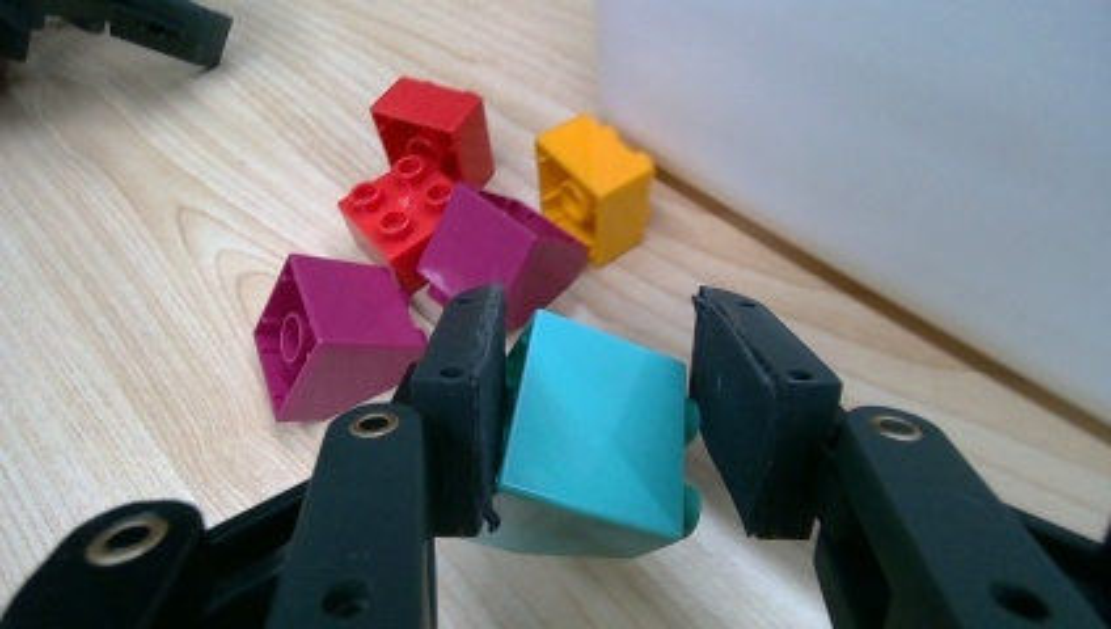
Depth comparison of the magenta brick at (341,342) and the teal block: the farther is the magenta brick.
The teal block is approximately 0.028 metres in width.
